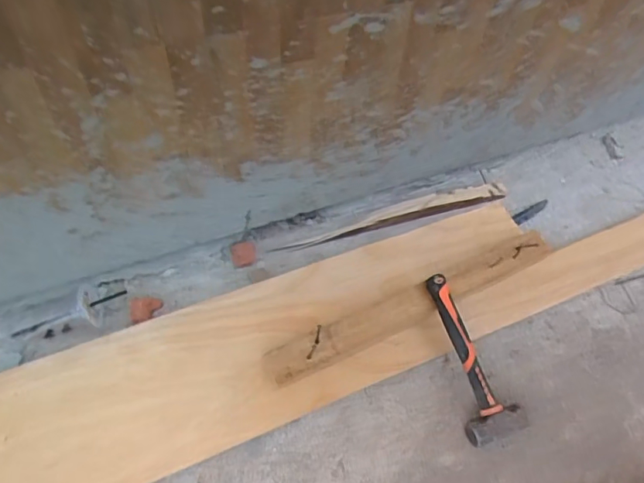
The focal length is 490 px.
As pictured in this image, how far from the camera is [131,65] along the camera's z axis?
581 mm

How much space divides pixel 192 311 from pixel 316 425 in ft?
0.934

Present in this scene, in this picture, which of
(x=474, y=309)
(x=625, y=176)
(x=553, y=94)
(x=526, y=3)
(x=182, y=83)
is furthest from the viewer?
(x=625, y=176)

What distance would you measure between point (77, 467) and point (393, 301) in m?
0.554

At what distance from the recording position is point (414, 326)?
34.91 inches

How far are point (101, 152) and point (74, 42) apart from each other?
158 millimetres

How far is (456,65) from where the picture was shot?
0.836 metres

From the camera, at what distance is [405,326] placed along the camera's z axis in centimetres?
87.7

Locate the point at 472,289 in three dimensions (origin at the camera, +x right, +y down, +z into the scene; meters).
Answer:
(0.282, 0.091, 0.922)

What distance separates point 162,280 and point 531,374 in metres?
0.696

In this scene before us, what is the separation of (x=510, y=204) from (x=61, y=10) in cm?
94.5

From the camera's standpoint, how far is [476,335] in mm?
908

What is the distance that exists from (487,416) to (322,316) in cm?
31.6

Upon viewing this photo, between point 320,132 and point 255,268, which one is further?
point 255,268

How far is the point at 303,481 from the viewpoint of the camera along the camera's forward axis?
75.2 cm

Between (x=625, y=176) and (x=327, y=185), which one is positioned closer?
(x=327, y=185)

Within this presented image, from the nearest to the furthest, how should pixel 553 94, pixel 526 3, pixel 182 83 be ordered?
1. pixel 182 83
2. pixel 526 3
3. pixel 553 94

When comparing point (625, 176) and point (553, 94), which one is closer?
point (553, 94)

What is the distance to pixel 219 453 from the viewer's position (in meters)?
0.750

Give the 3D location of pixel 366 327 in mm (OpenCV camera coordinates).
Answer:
(76, 147, 837)

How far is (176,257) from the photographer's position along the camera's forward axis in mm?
936

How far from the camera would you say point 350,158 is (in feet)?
2.939

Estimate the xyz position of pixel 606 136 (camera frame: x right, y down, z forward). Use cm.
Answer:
(73.0, -26.9, 126.1)
